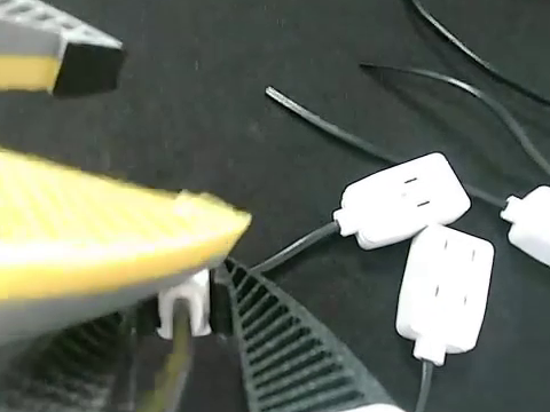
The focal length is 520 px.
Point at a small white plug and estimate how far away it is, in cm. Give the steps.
Pixel: (442, 298)
Edge pixels: (428, 359), (459, 231)
Size in the image = √((459 − 428)² + (359 − 231)²) = 132 px
Real size ≈ 5.6 cm
Depth = focal length × real size / size in the image = 520 × 5.6 / 132 = 22.1 cm
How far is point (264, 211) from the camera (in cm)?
24.6
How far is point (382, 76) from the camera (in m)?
0.282
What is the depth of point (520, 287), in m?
0.233
